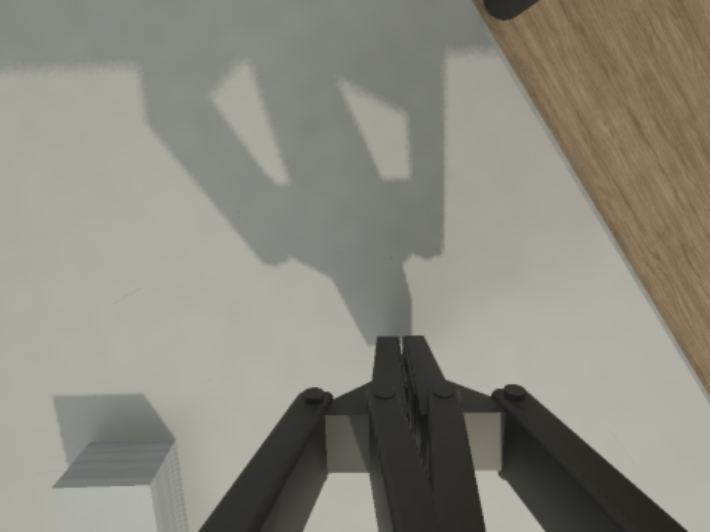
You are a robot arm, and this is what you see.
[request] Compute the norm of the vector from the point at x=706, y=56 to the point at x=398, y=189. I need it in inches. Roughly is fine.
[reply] 44 inches
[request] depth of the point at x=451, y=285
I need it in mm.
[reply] 138 millimeters
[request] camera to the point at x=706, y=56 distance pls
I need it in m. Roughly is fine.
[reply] 0.92 meters
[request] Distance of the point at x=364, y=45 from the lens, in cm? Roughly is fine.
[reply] 12 centimeters
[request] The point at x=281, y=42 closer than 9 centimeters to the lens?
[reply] nope
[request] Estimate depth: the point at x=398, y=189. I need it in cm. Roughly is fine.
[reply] 13 centimeters
